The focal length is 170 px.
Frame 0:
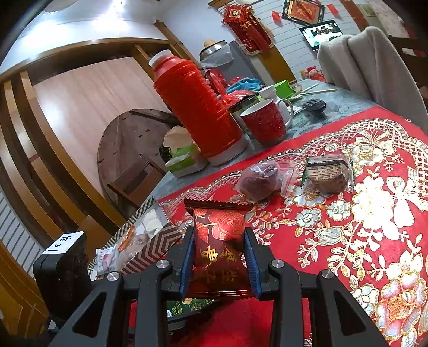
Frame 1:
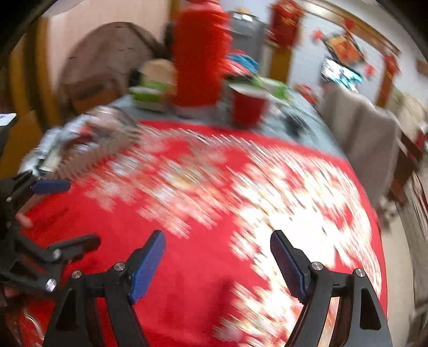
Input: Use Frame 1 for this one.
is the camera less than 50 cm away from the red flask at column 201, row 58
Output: yes
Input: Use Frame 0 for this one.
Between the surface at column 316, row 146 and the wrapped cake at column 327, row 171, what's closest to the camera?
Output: the wrapped cake at column 327, row 171
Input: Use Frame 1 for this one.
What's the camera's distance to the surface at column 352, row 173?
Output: 27.4 cm
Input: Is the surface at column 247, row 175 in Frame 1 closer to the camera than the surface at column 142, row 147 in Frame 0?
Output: yes
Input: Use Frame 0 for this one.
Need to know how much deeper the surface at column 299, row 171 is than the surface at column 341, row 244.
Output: 12.0 cm
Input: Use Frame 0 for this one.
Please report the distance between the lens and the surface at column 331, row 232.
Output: 12.4 cm
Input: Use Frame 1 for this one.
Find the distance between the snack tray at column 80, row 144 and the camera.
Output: 21.6 cm
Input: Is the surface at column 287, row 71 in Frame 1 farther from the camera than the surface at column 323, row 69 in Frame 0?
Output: yes
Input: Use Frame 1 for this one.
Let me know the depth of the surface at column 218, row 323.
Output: 10.9 cm
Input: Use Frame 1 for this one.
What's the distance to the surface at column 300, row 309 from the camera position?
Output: 11.4 cm
